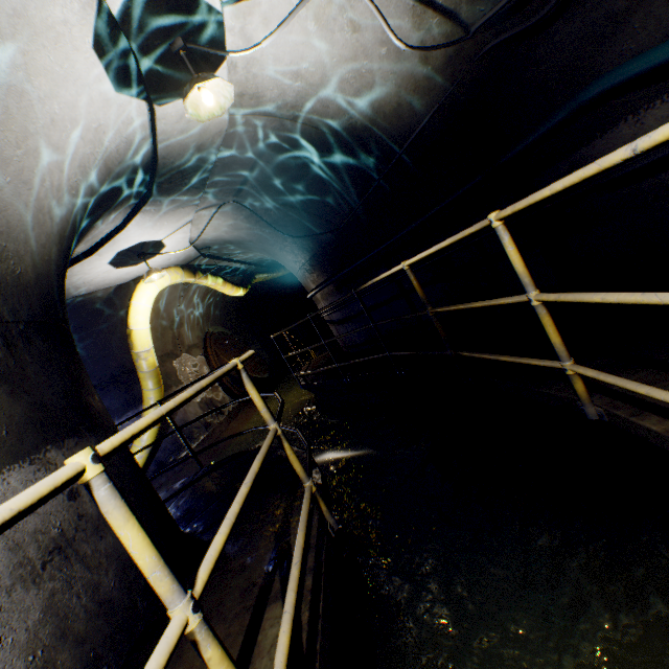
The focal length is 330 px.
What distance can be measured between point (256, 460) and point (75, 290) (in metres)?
6.36

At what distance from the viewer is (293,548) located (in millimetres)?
2174

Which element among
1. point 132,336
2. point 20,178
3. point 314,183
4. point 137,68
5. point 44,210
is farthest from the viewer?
point 132,336

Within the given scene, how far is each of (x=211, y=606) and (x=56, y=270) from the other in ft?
9.81

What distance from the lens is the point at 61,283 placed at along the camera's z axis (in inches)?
123

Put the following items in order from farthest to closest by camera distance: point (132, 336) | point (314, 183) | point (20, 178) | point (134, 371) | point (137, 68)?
point (134, 371), point (132, 336), point (314, 183), point (137, 68), point (20, 178)

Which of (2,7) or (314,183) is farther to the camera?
(314,183)

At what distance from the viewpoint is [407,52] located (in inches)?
123

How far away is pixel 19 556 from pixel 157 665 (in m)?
1.69

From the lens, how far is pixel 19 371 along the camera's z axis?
89.5 inches

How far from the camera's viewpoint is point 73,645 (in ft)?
6.03

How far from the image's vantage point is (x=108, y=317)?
7547 millimetres

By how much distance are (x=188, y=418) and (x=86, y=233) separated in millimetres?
6147

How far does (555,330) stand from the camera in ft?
6.29

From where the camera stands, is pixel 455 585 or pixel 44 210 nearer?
pixel 455 585

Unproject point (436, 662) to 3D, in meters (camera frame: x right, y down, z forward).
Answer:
(0.63, 2.03, 2.08)

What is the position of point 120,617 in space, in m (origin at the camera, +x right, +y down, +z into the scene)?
(-1.36, 1.80, 2.13)

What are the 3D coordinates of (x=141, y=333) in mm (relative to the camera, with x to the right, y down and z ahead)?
(-3984, -11, 6910)

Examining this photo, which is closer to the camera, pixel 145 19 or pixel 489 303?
pixel 489 303

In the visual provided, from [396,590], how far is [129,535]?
2.56 m

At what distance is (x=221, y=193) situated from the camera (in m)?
5.67

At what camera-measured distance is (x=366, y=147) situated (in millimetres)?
4441

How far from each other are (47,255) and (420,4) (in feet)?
12.1
